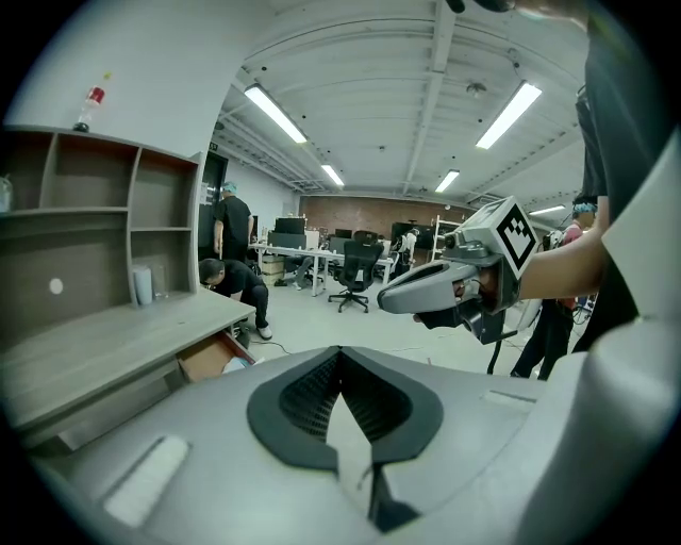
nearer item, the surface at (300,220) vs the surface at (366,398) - The surface at (366,398)
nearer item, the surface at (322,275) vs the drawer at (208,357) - The drawer at (208,357)
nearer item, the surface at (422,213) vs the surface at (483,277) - The surface at (483,277)
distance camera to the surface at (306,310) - 7.2 feet
